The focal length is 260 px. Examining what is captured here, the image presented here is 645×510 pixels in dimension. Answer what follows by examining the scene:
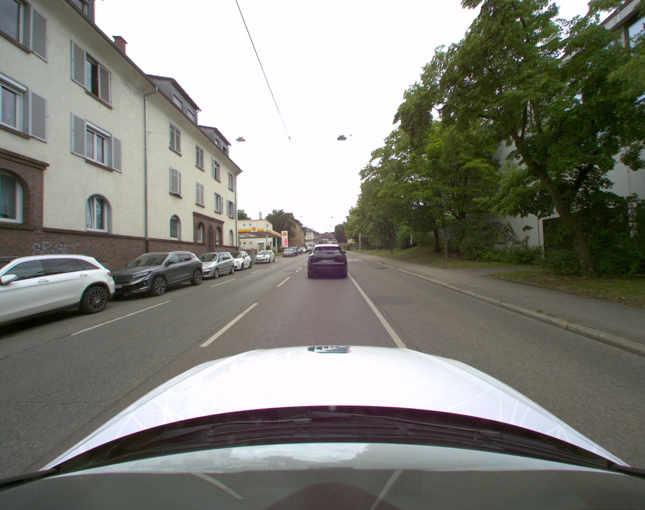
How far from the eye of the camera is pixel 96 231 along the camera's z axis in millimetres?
12345

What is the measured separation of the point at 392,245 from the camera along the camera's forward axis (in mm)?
38317

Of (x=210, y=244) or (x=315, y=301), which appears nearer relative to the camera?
(x=315, y=301)

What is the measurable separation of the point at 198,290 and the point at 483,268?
13.8 metres

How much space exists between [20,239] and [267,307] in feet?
30.9

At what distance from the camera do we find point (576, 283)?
7342mm

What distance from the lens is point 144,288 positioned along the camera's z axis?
30.3ft

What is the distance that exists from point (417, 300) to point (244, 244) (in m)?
75.0

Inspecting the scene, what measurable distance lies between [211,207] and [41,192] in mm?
14425

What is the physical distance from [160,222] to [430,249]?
71.9 feet

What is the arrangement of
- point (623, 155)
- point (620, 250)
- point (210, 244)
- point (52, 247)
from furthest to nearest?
point (210, 244), point (52, 247), point (623, 155), point (620, 250)

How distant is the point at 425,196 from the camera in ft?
52.6

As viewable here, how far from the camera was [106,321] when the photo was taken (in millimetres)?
6219

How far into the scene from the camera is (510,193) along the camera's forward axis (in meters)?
9.06

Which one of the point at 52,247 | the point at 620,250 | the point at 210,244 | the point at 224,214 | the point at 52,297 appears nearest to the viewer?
the point at 52,297

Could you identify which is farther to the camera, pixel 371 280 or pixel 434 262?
pixel 434 262

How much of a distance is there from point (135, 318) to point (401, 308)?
256 inches

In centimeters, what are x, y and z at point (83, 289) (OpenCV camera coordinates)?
(-622, 87, 695)

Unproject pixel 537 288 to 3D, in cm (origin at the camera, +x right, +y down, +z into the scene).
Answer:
(633, 96, 767)

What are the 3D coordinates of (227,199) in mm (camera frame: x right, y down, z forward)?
(-10118, -5891, 27851)

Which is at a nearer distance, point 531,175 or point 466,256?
point 531,175

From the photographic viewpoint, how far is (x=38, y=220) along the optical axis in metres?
9.67

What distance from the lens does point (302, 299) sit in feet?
25.2
